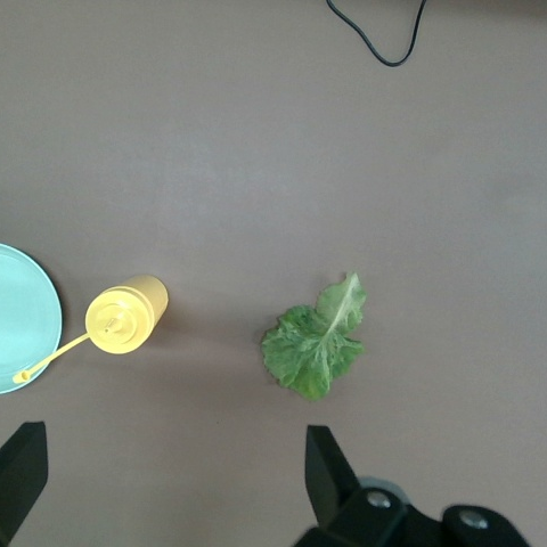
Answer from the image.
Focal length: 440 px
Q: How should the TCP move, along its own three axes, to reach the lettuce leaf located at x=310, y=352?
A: 144 millimeters to the right; 86 millimeters down; 396 millimeters forward
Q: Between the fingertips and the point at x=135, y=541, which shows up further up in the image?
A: the fingertips
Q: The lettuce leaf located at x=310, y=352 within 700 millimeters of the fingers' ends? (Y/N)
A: Y
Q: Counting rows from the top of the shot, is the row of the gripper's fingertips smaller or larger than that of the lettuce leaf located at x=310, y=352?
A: larger
